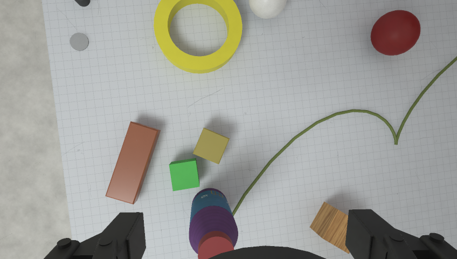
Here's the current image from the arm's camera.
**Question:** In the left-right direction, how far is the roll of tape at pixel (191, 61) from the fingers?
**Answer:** Something like 5.0 centimetres left.

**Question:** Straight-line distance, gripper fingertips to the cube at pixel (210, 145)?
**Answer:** Something like 21.5 centimetres.

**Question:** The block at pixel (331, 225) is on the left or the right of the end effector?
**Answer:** I'm going with right.

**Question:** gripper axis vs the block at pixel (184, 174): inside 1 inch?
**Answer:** No

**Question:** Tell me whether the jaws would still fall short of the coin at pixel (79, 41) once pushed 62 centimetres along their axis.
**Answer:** No

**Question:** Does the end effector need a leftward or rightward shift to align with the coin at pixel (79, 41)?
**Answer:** Looks like left.

